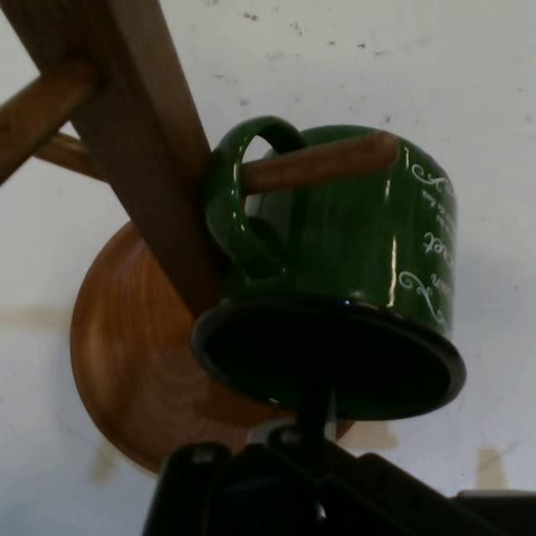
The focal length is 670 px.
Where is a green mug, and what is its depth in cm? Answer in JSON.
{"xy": [338, 287], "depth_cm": 19.4}
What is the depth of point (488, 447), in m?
0.311
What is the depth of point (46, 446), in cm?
31.5
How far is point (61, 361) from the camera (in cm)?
33.2
